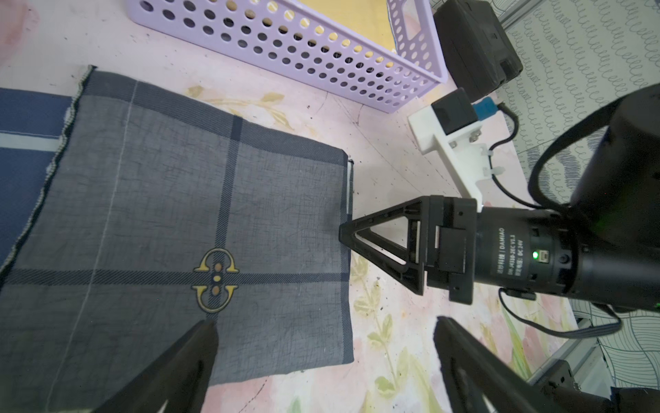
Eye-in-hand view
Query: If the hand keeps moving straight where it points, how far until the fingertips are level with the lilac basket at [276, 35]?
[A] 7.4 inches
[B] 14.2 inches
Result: [A] 7.4 inches
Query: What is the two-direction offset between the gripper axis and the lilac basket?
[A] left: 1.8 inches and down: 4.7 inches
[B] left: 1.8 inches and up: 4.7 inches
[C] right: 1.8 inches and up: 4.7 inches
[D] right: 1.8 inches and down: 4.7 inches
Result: [B] left: 1.8 inches and up: 4.7 inches
